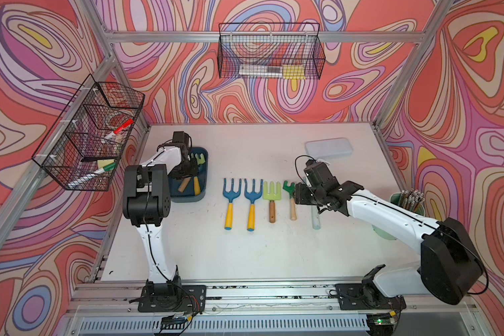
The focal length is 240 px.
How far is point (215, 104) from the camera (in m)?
1.185
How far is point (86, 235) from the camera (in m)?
0.830
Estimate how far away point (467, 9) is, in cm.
75.6
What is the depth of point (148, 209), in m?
0.552
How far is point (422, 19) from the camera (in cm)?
88.7
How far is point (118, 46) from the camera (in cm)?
95.0
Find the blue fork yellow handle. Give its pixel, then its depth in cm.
(252, 195), 97.7 cm
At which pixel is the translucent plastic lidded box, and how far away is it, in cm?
(326, 147), 110.6 cm
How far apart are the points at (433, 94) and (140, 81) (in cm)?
115.7
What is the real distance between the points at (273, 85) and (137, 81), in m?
0.599
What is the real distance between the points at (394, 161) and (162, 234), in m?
1.054
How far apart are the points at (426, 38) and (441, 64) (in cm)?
12.3
